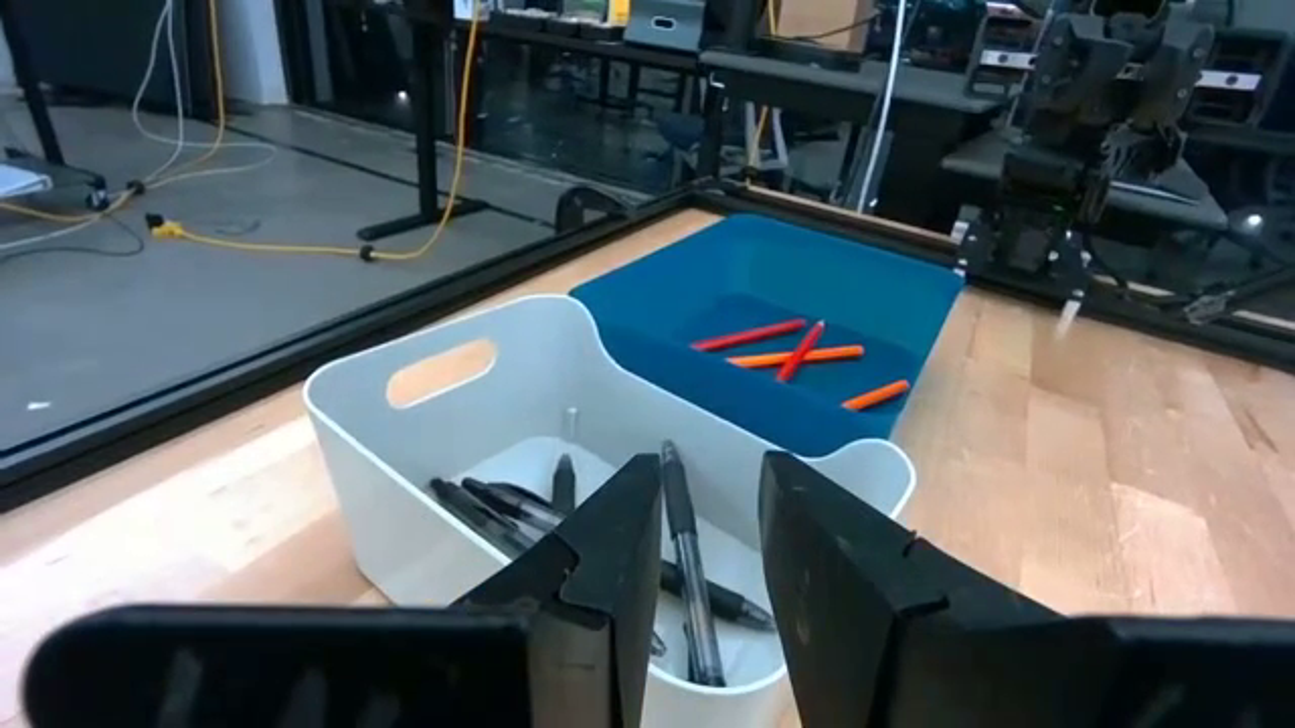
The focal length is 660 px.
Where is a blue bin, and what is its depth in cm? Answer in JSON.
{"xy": [757, 271], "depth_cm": 56.0}
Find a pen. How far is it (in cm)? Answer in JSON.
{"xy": [703, 646], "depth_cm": 24.1}
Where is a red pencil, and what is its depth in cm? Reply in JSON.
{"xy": [816, 332], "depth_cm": 48.3}
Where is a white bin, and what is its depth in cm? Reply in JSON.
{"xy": [488, 431], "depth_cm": 31.9}
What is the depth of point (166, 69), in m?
3.591
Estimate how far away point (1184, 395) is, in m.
0.510
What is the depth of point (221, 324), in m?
2.066
